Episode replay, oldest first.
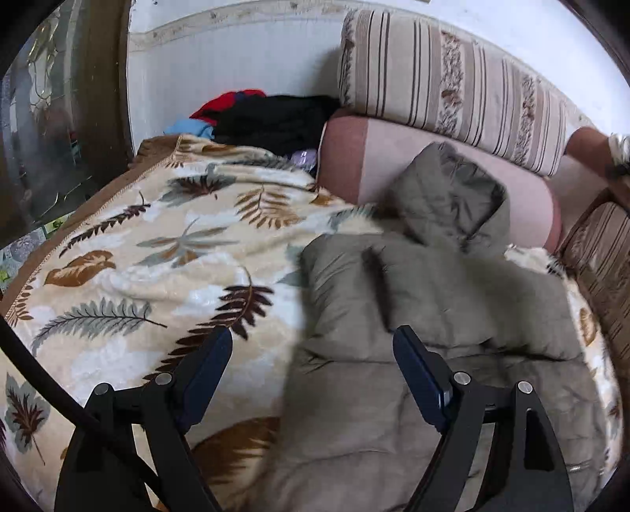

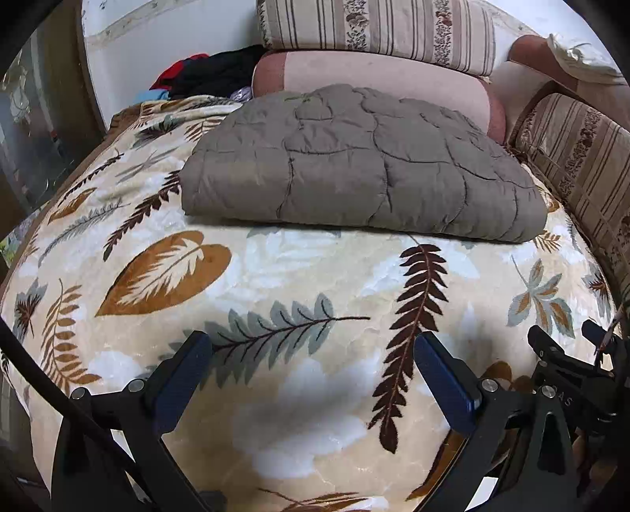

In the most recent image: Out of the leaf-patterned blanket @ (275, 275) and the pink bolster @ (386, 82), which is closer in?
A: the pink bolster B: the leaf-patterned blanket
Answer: B
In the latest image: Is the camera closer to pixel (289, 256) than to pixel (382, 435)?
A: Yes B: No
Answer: B
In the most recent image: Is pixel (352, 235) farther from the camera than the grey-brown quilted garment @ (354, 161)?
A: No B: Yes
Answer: B
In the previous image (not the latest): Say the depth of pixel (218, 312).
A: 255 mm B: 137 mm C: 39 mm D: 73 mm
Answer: A
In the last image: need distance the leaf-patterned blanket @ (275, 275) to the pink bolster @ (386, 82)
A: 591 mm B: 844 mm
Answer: A
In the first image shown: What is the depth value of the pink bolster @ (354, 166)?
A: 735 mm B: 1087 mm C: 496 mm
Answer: C
